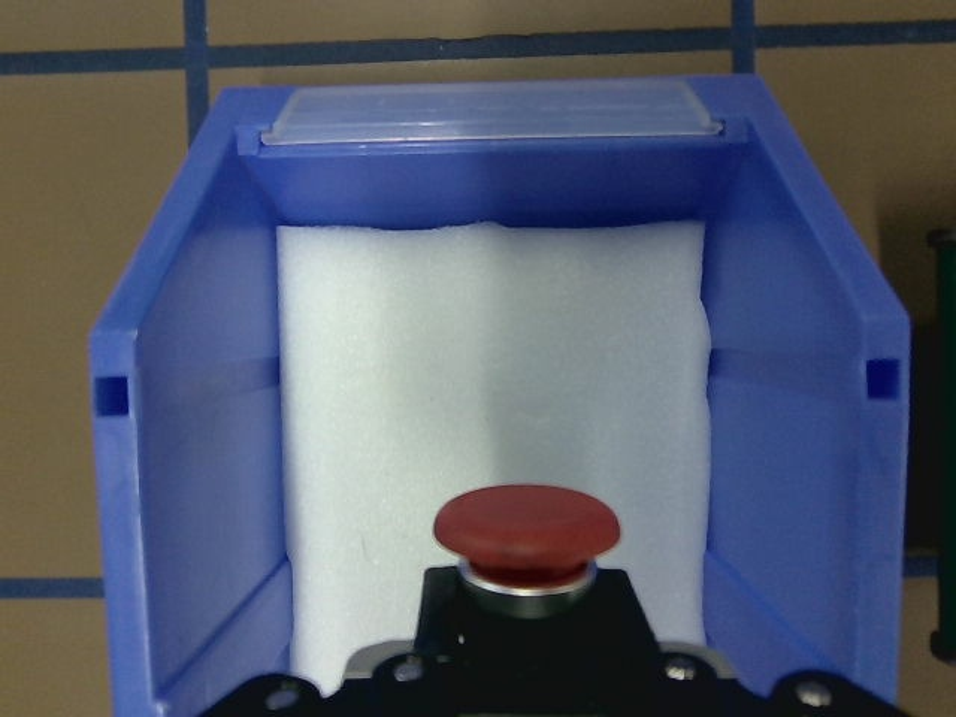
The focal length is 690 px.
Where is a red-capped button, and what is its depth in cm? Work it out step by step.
Pixel: (523, 537)
Opposite edges: (435, 535), (619, 535)
Span in the image = 619 - 435 = 184 px
True span ≈ 3.7 cm
Distance = focal length * true span / span in the image = 690 * 3.7 / 184 = 13.9 cm
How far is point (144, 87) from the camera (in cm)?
30.2
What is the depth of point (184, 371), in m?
0.199
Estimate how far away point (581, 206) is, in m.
0.268
